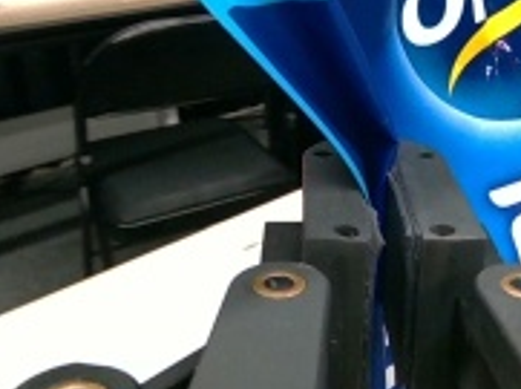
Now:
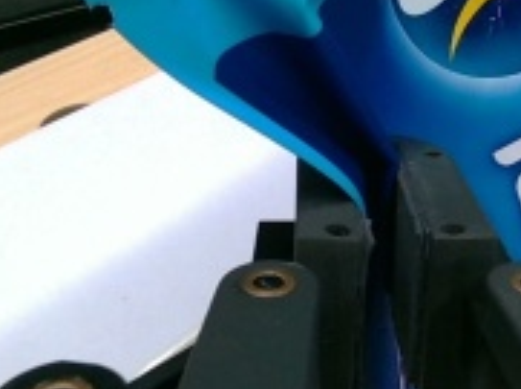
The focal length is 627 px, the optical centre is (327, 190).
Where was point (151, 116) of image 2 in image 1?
hidden
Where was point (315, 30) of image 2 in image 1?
moved
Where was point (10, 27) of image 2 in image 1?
[162, 219]
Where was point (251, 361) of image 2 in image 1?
on the gripper
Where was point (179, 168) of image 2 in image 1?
hidden
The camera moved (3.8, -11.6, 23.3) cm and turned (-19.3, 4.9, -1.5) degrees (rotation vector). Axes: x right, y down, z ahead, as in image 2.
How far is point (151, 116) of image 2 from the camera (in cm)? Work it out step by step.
Match in image 1: hidden, so can't triangulate
Estimated depth ~ 37.7 cm
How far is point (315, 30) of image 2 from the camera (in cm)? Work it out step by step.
Match in image 1: it moved, so can't triangulate
Estimated depth ~ 8.9 cm
